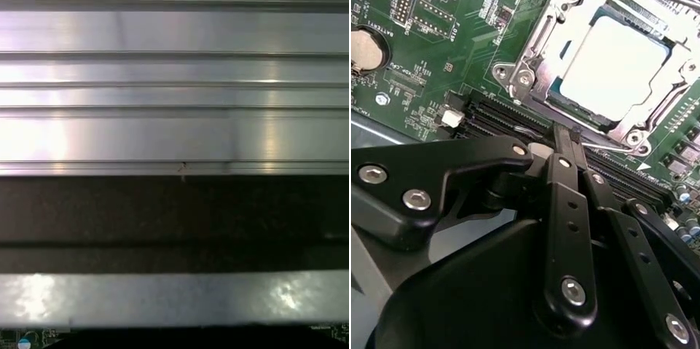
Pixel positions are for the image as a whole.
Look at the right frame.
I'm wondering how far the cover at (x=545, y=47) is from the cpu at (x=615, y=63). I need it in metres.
About 0.035 metres.
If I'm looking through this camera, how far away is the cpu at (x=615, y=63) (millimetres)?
Around 148 millimetres.
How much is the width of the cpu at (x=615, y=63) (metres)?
Roughly 0.043 metres.
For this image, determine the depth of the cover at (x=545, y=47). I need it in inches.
Around 5.8 inches.
